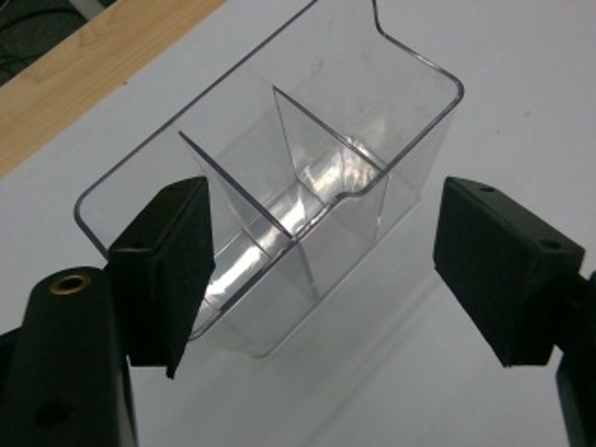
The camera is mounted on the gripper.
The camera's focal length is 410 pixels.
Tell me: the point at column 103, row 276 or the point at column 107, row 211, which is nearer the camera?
The point at column 103, row 276 is nearer the lens.
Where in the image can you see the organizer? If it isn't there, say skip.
column 293, row 196
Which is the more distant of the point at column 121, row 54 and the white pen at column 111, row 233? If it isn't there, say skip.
skip
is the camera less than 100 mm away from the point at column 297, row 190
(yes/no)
No
